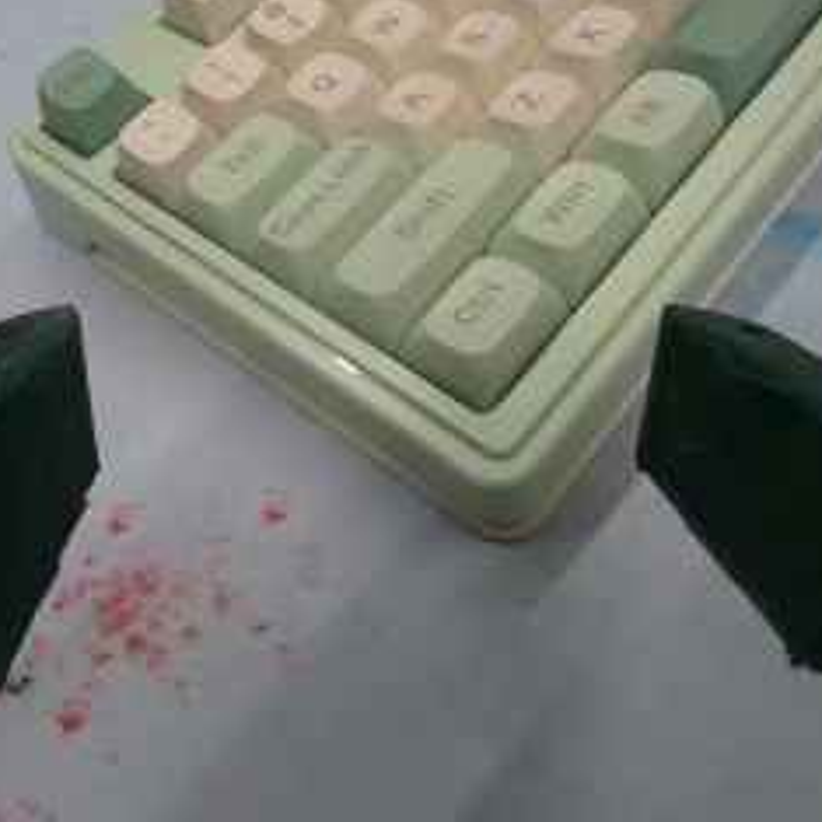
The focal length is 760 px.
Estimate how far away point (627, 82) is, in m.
0.14
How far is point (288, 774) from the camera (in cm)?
11.9
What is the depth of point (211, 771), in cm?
12.2
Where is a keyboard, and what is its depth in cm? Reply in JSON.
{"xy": [414, 180], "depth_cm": 13.6}
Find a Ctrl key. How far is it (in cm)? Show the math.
Position in the image: (473, 341)
Opposite edges: (441, 383), (531, 271)
Size in the image = sqrt((531 - 441)^2 + (383 - 271)^2) = 144 px
True size ≈ 2.2 cm
Distance from the camera = focal length * true size / size in the image = 760 * 2.2 / 144 = 11.6 cm
